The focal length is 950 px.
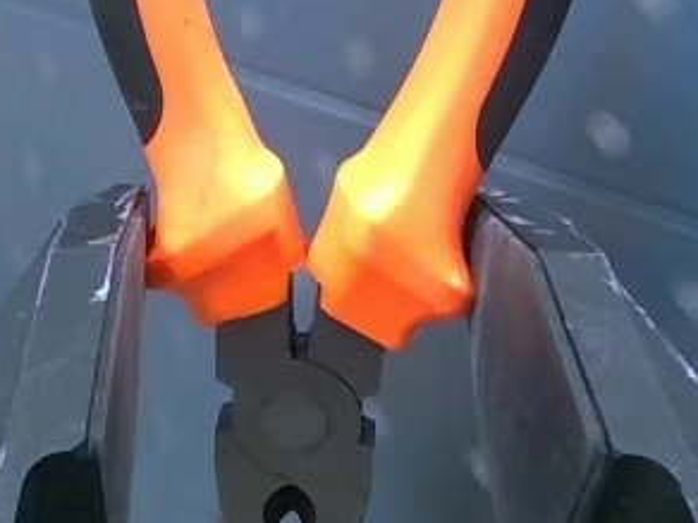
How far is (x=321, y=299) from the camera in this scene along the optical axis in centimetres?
13.6

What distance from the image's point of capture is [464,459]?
0.658 ft

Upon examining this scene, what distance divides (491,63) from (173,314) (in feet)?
0.390

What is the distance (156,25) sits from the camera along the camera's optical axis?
0.381 feet

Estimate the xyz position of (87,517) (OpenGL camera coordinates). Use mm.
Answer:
(-26, -25, -93)

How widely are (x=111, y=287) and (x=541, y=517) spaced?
0.054m

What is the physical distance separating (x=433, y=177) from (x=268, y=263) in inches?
0.99

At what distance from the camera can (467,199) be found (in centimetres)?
13.2

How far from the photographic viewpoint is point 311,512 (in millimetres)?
151

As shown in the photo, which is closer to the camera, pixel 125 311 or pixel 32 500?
pixel 32 500

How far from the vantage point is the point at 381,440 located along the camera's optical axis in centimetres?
20.6

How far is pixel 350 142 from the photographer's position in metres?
0.192

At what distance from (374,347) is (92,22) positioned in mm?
112

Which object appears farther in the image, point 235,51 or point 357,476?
point 235,51

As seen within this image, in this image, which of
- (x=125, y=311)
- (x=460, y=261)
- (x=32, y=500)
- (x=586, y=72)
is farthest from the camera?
(x=586, y=72)

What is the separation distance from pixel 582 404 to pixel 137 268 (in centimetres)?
5.7

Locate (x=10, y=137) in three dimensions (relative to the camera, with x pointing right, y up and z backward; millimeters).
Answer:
(-83, 30, -223)

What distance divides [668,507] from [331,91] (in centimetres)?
11.7

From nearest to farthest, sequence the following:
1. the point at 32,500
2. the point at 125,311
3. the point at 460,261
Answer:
the point at 32,500 < the point at 125,311 < the point at 460,261

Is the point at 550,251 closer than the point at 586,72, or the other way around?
the point at 550,251

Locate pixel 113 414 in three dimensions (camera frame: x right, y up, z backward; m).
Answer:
(-0.025, -0.016, -0.098)

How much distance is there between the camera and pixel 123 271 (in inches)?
4.44

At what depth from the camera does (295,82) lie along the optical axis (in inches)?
7.61
